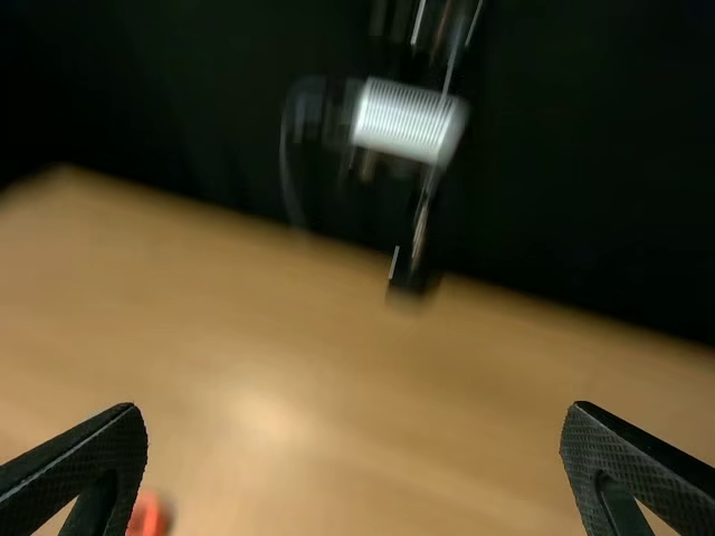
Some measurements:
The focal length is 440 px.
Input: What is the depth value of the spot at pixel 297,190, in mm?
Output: 686
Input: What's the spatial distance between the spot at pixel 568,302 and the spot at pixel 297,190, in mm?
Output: 447
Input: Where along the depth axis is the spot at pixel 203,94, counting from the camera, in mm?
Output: 621
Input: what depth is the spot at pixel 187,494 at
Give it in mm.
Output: 404
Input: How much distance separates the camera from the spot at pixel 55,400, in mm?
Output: 471
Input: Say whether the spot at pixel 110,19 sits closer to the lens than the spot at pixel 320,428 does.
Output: No
